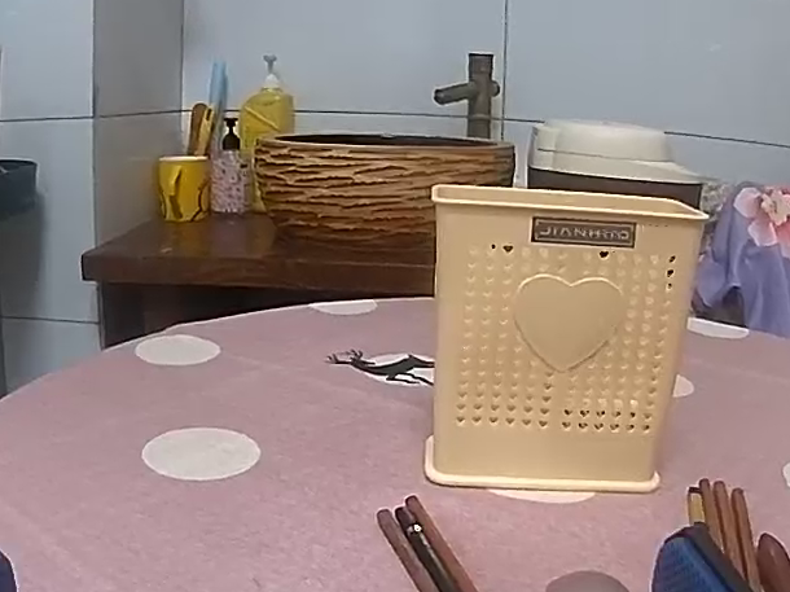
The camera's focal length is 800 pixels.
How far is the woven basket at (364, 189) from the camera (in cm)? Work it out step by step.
Real size ~ 14.1 cm
Edge pixels: (382, 242), (385, 135)
Size in the image = sqrt((385 - 382)**2 + (242 - 135)**2) = 107 px
Distance = focal length * real size / size in the image = 800 * 14.1 / 107 = 105.4 cm
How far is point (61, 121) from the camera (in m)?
1.064
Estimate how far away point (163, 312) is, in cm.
107.3
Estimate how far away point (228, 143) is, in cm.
134.0
